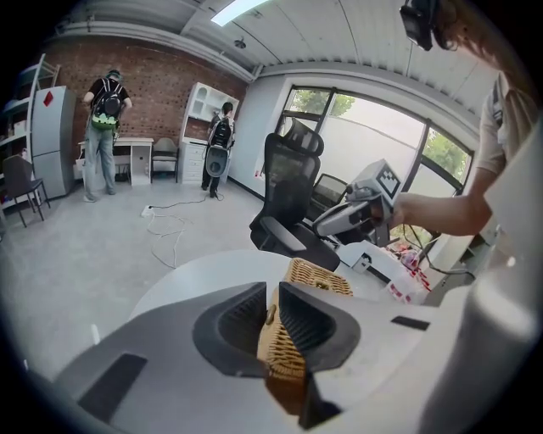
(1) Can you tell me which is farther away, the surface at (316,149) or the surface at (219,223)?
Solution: The surface at (219,223)
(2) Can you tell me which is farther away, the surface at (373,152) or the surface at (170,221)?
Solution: The surface at (373,152)
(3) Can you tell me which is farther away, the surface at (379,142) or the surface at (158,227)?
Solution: The surface at (379,142)
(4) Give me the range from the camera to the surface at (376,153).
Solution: About 1.56 m
